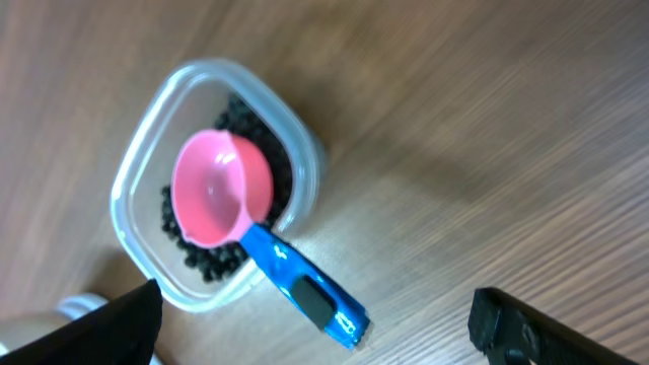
If the container at (190, 100) were pushed to the right in the image, would it end up nearer the photo's centre? Answer: yes
If you were moving the container at (190, 100) instead, would you move it right or left, as the camera sees it, to put it dead centre? Answer: right
